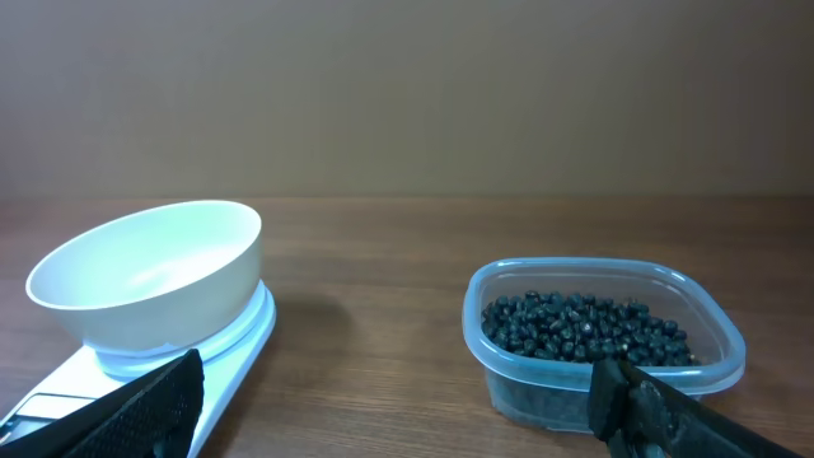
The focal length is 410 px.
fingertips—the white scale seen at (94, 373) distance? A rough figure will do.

33cm

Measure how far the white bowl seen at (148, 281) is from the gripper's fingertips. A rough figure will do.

38cm

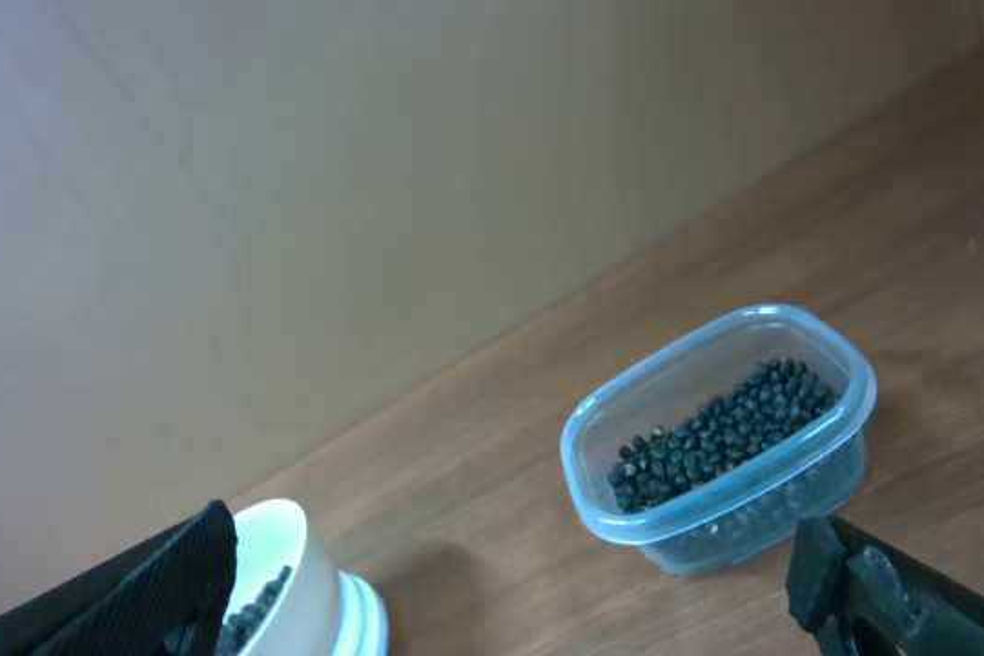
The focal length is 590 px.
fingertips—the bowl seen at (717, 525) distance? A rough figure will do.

22cm

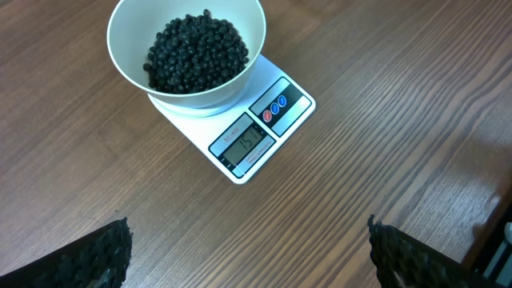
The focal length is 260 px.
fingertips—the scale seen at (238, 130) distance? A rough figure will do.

24cm

